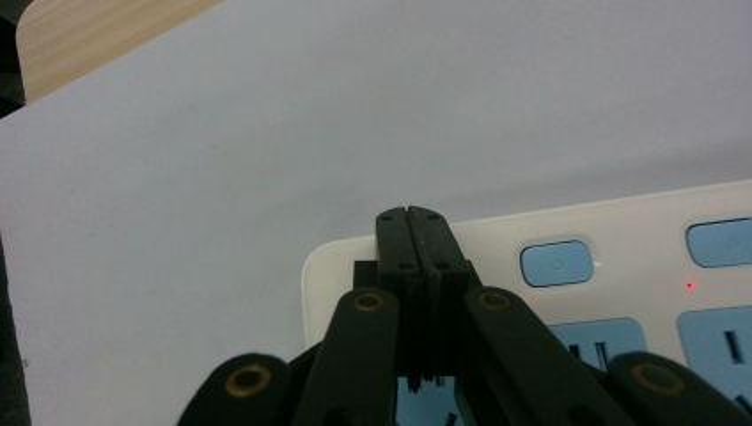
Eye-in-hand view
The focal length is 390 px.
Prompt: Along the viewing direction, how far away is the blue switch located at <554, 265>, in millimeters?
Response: Maybe 104 millimeters.

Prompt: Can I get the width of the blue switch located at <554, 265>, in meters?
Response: Best guess: 0.01 meters.

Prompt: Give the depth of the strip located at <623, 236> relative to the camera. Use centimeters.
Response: Roughly 10 centimeters.

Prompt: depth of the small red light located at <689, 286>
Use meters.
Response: The camera is 0.10 meters from the small red light located at <689, 286>.

